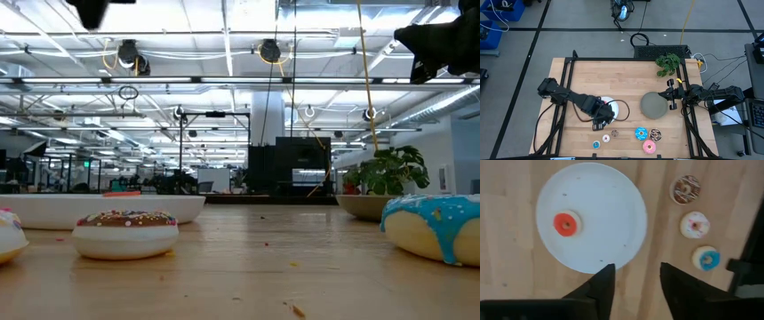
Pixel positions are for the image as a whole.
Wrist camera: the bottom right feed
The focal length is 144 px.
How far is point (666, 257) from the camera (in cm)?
29.3
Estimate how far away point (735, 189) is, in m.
0.25
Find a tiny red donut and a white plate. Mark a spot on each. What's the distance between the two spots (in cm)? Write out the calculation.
Tiny red donut: at (567, 224), depth ≈ 25.9 cm
White plate: at (604, 186), depth ≈ 25.2 cm
Difference in the image plane ≈ 9.5 cm
Depth difference = 25.9 - 25.2 = 0.7 cm
Straight-line distance = √(difference in the image plane² + depth difference²) = √(9.5² + 0.7²) = 9.5 cm
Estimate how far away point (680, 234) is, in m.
0.28
